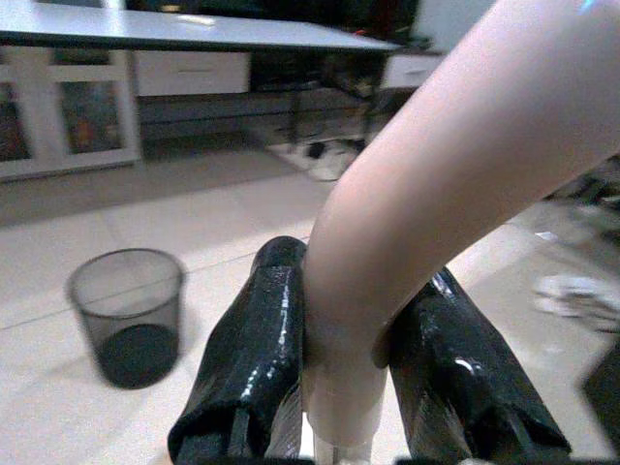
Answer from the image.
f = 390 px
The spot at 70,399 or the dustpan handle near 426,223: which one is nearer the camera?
The dustpan handle near 426,223.
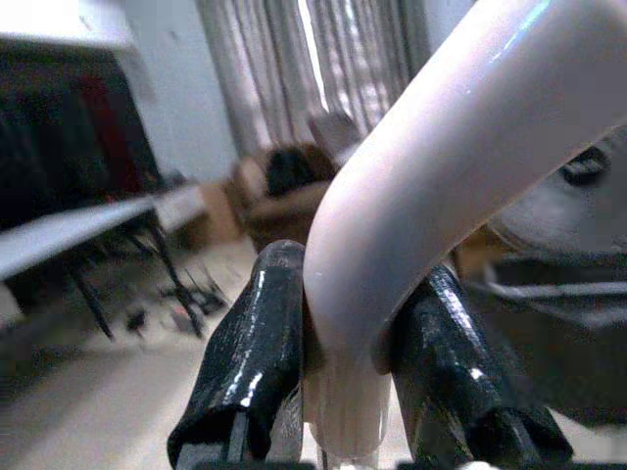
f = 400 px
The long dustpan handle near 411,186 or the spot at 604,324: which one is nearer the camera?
The long dustpan handle near 411,186.
